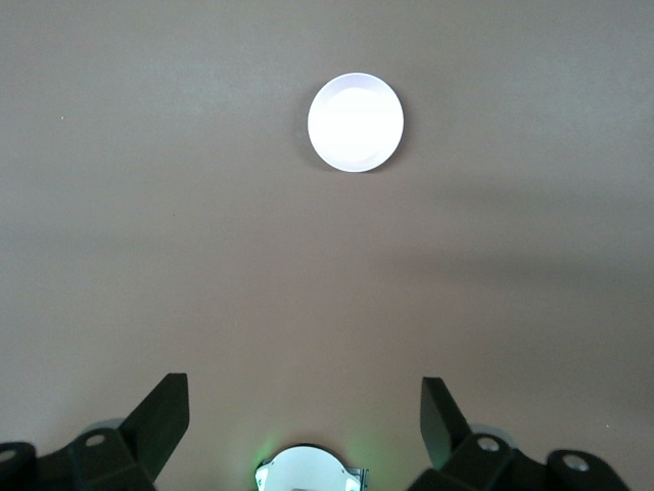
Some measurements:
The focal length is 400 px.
Is the white bowl at <355, 123> less than 30 inches from where the fingers end?
yes
